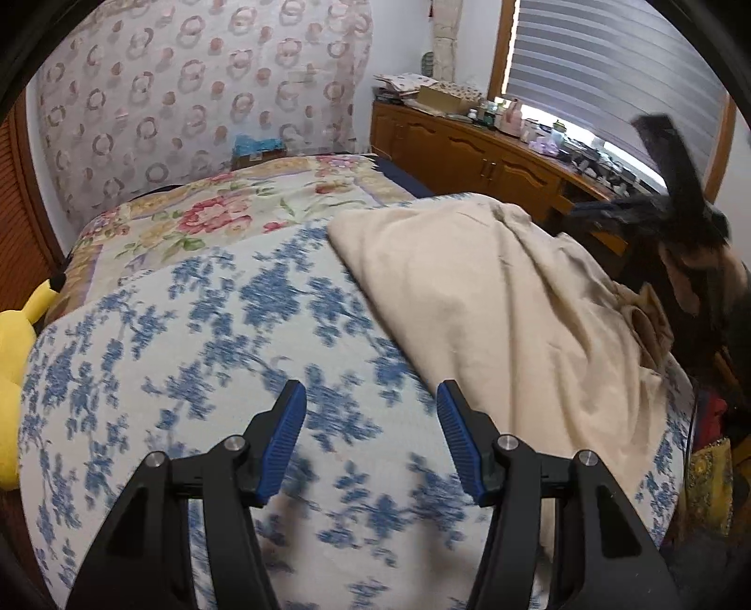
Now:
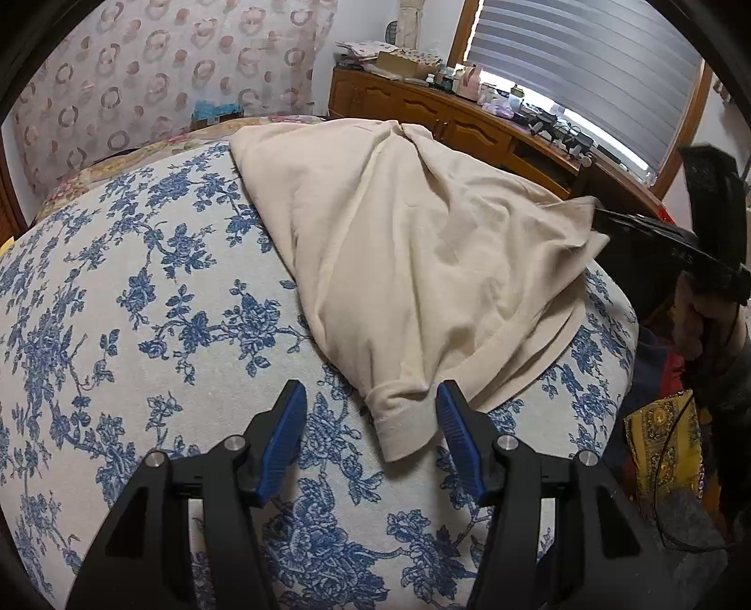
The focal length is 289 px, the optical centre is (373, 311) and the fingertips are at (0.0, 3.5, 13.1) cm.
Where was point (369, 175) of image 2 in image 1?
[504, 295]
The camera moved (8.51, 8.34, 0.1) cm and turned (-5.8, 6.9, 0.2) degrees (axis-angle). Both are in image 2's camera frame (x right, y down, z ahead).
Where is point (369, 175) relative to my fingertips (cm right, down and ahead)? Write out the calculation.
Same point in image 1: (504, 295)
Lens distortion: too large to triangulate
Estimated depth ≈ 21.0 cm
Right of the camera ≈ -0.3 cm
Down from the camera ≈ -10.7 cm
Offset = (right, down, depth) - fingertips = (-0.3, -10.7, 21.0) - (0.0, 3.5, 13.1) = (-0.3, -14.2, 7.9) cm
Would the fingertips close on that exact spot? no
